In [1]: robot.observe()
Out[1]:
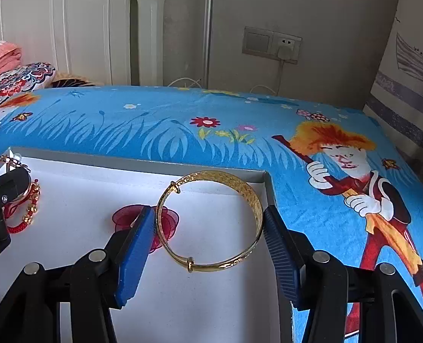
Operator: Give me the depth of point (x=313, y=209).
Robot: 21.2 centimeters.
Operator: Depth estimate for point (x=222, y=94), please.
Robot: Close to 40.4 centimeters.
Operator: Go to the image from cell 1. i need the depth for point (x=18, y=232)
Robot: Roughly 15.4 centimeters from the viewpoint.
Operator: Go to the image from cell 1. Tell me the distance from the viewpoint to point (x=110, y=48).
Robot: About 68.8 centimeters from the camera.
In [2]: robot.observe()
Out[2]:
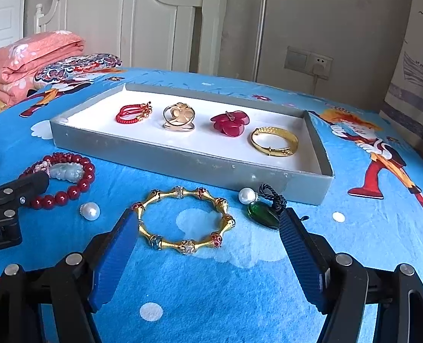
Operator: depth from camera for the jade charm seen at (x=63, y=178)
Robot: 18.1 centimeters or so.
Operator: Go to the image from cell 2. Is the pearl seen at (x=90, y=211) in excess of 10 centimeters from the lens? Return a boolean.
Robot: True
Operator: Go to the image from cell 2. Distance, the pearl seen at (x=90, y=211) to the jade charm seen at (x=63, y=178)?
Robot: approx 5.9 centimeters
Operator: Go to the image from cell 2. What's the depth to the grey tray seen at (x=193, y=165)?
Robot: Looks like 19.5 centimeters.
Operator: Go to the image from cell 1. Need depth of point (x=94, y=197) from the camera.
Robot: I'd estimate 19.5 centimeters.
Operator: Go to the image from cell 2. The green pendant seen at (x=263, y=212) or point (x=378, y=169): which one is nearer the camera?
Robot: the green pendant seen at (x=263, y=212)
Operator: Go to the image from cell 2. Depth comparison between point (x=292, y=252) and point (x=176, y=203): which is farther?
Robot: That's point (x=176, y=203).
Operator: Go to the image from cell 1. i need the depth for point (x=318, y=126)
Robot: It's 34.7 centimeters away.
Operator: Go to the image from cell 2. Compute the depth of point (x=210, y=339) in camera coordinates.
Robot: Its depth is about 9.9 centimeters.
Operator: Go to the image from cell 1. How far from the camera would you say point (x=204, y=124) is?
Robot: It's roughly 31.7 centimeters from the lens.
